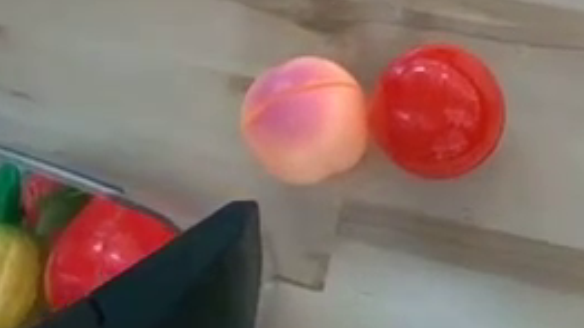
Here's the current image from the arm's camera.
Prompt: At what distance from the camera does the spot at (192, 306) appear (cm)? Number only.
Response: 7.6

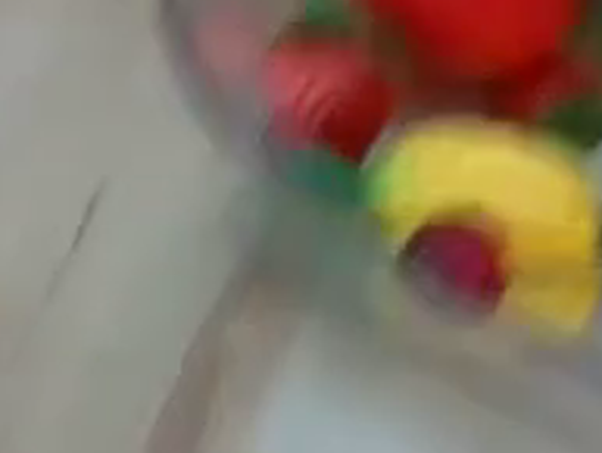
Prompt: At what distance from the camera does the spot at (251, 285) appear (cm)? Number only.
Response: 24.6

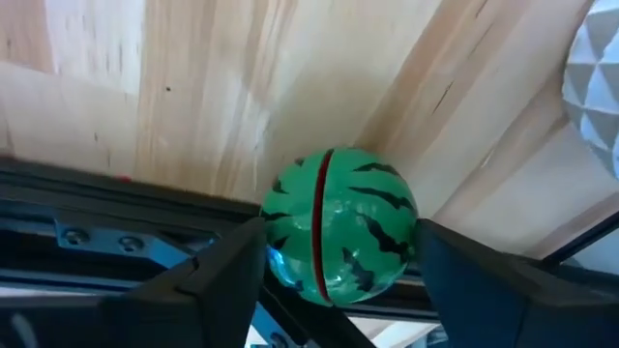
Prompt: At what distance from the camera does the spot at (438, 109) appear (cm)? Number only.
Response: 13.0

